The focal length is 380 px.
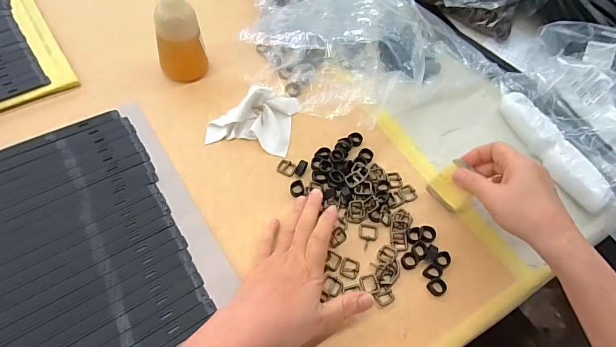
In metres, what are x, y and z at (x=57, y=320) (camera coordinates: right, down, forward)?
(-0.234, 0.138, 0.355)

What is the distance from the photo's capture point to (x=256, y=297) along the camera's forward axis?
1.109ft

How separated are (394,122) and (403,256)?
7.78 inches

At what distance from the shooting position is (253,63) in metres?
0.584

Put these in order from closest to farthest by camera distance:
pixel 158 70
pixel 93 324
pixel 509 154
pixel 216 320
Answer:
pixel 216 320 → pixel 93 324 → pixel 509 154 → pixel 158 70

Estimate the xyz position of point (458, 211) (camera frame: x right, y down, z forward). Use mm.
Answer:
(187, 47, 471)

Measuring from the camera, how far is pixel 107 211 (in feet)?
1.397

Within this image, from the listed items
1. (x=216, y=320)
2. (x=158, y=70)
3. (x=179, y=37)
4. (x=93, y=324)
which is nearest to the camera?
(x=216, y=320)

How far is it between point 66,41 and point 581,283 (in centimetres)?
70.0

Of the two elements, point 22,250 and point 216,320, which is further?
point 22,250

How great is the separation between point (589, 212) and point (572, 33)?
32.4 cm

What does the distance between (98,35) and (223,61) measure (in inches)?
7.39

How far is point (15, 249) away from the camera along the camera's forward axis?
15.18 inches

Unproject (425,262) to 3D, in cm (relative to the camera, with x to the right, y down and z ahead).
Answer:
(13.4, 10.1, 43.2)

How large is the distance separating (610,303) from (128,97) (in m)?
0.587

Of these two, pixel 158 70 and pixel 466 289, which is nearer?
pixel 466 289

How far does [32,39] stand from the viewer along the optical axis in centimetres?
55.1

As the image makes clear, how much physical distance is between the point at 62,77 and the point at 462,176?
0.539m

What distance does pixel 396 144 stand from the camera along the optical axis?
1.727ft

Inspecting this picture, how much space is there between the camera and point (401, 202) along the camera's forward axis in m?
0.478

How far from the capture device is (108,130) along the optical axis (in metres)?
0.485

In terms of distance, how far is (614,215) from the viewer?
1.587 ft

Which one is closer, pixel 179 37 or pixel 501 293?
pixel 501 293
